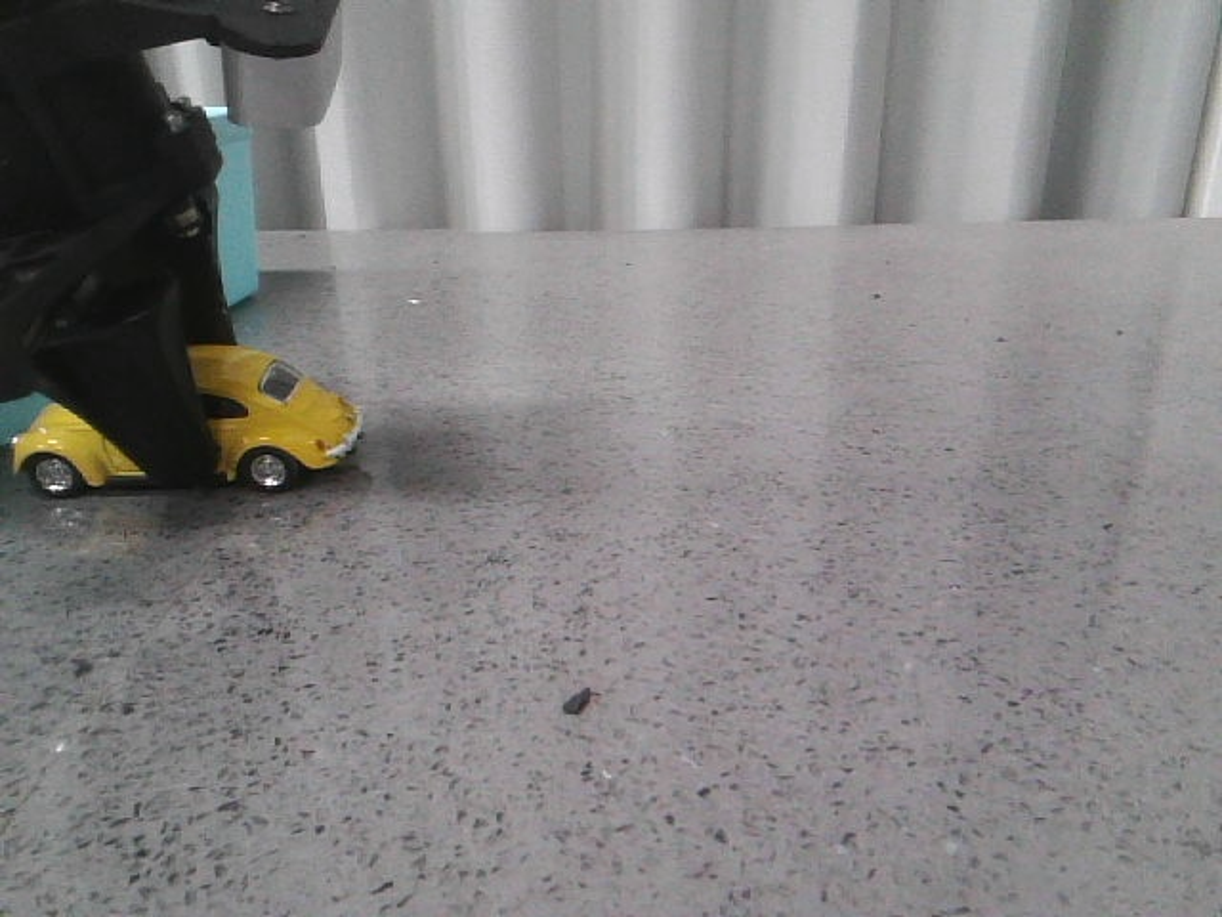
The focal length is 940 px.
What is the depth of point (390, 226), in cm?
74.4
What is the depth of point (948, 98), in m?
0.72
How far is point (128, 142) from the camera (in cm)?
24.6
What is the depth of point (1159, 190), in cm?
70.6
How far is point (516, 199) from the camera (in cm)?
71.7
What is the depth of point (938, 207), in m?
0.75
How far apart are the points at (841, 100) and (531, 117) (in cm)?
22.9
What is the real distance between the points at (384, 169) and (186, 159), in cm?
49.8
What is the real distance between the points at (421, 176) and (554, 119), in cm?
12.2
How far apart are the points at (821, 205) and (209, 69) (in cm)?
46.5
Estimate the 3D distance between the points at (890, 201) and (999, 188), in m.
0.10
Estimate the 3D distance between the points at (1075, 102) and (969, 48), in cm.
12.4
